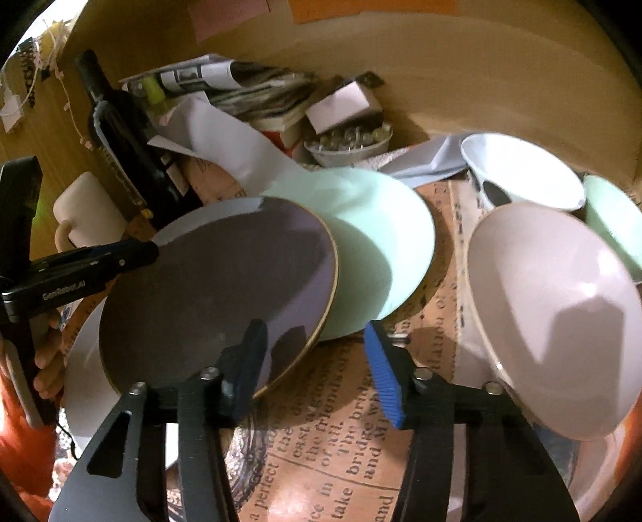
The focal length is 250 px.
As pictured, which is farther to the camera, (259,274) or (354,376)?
(259,274)

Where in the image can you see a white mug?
(84, 209)

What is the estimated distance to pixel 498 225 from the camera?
0.122 meters

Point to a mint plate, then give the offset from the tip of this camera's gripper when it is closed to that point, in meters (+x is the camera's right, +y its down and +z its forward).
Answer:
(381, 245), offset (0.054, -0.054, 0.064)

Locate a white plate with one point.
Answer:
[84,385]

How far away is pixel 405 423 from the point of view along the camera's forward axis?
61mm

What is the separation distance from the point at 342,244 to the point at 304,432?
0.468 feet

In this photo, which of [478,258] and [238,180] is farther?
[238,180]

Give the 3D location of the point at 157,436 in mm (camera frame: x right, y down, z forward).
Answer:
(-52, 57, 58)

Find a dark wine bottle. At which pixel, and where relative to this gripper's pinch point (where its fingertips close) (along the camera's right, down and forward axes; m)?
(124,148), offset (-0.203, -0.164, 0.058)

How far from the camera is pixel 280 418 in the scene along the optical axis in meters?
0.127

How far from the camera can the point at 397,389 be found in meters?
0.071

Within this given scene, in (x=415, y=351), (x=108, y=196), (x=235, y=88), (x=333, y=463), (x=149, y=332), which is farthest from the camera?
(x=108, y=196)

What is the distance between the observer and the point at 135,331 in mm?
152

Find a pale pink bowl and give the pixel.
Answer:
[553,317]

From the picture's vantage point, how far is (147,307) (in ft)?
0.559

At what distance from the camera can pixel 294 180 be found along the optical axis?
26.3 cm

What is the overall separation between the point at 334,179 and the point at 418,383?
21.9 cm

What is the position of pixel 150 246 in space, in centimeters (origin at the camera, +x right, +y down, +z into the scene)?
(-13.6, -1.7, 17.8)

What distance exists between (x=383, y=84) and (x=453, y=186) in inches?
6.06

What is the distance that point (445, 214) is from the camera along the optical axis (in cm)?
19.8

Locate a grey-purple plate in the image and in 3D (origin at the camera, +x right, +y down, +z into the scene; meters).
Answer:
[225, 289], at (-0.068, 0.017, 0.185)

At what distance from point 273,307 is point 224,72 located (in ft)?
0.752
